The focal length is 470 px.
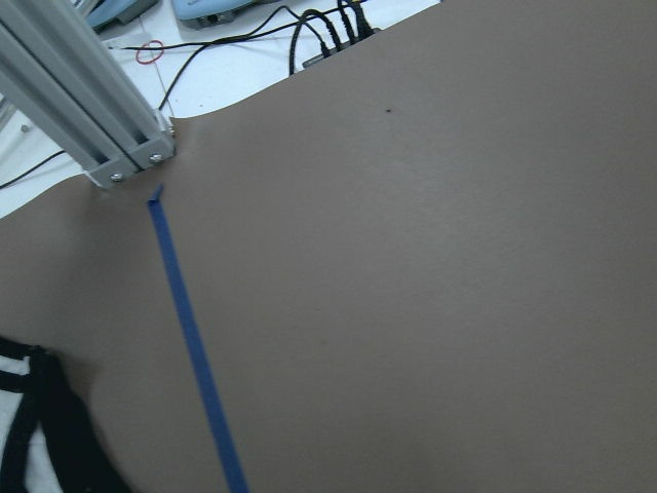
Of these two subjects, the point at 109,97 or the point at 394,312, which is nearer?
the point at 394,312

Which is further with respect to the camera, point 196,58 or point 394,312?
point 196,58

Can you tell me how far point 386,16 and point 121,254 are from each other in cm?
40.2

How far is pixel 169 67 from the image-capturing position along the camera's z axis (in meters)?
0.594

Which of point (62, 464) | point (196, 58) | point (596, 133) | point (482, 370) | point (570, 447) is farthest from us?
point (196, 58)

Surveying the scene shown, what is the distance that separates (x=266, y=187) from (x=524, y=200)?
172 millimetres

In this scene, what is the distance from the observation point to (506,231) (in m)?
0.285

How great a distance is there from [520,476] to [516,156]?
188mm

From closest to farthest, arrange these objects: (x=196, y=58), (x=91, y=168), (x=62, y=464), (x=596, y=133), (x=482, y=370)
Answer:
(x=482, y=370) < (x=62, y=464) < (x=596, y=133) < (x=91, y=168) < (x=196, y=58)

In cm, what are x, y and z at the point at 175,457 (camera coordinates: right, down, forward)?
(-8.7, 11.9, 26.6)

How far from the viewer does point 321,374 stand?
27.0cm

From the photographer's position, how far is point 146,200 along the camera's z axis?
0.356 metres

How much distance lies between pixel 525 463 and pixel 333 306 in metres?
0.129

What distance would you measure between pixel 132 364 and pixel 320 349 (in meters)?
0.121

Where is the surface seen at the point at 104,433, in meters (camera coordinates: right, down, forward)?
(-0.134, 0.112, 0.282)

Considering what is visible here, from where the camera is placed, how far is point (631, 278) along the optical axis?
25.6 cm

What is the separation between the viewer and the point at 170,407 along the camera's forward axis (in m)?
0.280

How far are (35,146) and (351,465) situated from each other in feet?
1.819

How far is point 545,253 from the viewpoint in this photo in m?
0.273

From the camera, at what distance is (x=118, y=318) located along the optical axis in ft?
1.039

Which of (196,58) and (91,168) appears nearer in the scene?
(91,168)

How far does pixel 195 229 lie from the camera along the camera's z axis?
336mm

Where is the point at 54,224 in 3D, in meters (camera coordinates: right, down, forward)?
(-0.213, -0.016, 0.367)
